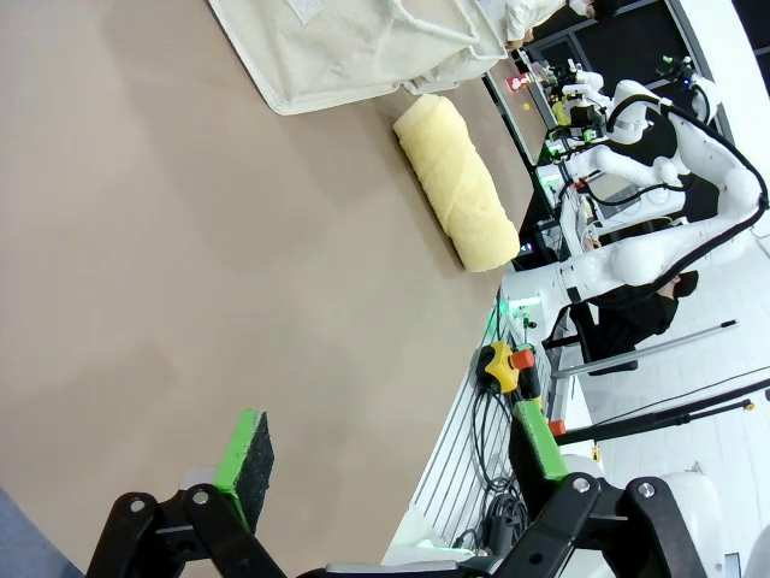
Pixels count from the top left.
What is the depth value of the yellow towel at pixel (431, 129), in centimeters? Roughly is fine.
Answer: 47 centimeters
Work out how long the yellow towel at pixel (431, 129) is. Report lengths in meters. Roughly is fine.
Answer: 0.22 meters
